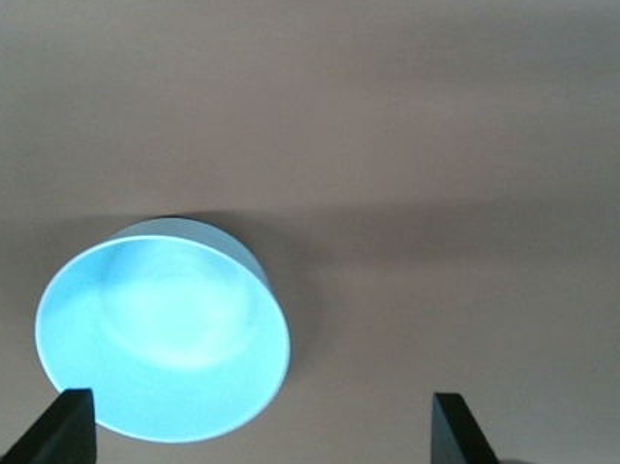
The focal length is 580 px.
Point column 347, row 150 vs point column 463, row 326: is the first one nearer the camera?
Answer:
Yes.
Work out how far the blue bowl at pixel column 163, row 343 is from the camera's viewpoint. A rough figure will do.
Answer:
About 13 inches.
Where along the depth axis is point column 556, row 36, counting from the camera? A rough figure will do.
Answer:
About 10 inches.
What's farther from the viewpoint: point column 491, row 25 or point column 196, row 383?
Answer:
Point column 196, row 383.
